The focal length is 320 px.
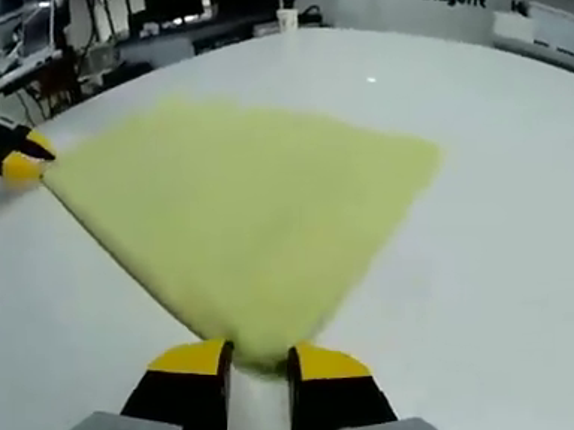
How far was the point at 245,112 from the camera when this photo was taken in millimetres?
347

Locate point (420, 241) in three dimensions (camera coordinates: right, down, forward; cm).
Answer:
(7.7, 1.5, 17.0)

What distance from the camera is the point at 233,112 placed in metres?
0.351

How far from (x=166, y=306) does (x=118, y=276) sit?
0.042 metres

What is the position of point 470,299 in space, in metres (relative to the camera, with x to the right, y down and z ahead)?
(0.092, 0.042, 0.135)

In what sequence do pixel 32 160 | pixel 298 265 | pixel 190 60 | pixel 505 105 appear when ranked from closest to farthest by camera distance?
1. pixel 298 265
2. pixel 32 160
3. pixel 505 105
4. pixel 190 60

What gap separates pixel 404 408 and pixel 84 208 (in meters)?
0.259

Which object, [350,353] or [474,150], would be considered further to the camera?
[474,150]

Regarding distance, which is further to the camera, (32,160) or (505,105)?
(505,105)

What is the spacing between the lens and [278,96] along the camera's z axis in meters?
0.383

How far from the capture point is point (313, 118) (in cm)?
31.5

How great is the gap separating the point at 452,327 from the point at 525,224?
10.3 cm

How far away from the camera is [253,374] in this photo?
118mm

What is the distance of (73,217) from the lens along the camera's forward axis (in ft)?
0.715

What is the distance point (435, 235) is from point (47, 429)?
0.228 metres

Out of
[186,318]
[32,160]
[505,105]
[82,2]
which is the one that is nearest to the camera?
[186,318]

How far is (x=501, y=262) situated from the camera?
14.9 cm

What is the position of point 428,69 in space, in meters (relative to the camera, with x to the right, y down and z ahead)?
(0.251, -0.246, 0.468)

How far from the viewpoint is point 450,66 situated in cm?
49.1

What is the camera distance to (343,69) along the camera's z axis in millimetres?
474

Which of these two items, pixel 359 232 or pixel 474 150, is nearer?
pixel 359 232

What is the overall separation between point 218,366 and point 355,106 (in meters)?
0.314

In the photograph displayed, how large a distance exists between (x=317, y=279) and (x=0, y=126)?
387 millimetres
